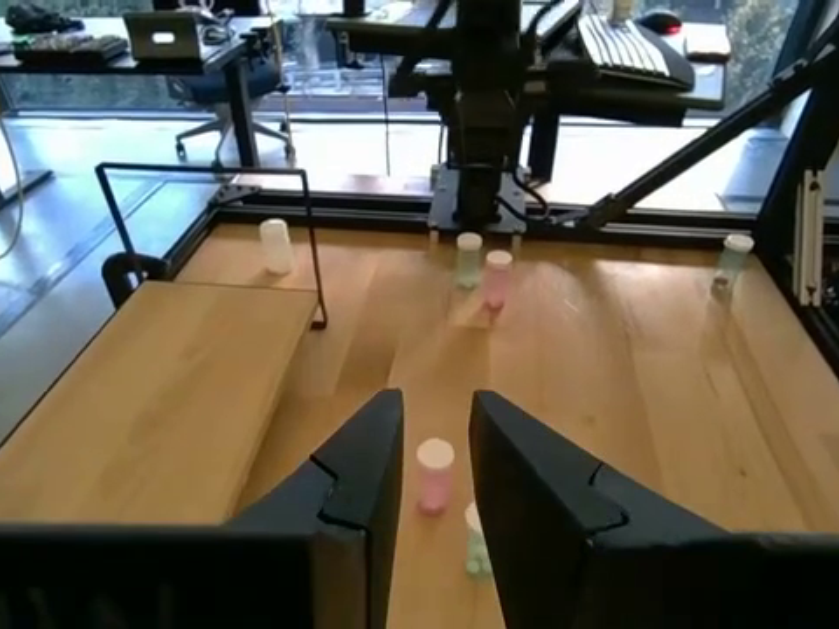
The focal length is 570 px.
Q: Along the tool's up/down axis, how far is the pink bottle at x=432, y=472 from the gripper's pointing line? A rough figure will do.
A: Moving 182 millimeters down aligns it.
Q: Robot self-check: advance 300 millimeters in gripper direction; still short of the pink bottle at x=432, y=472? Yes or no?
A: no
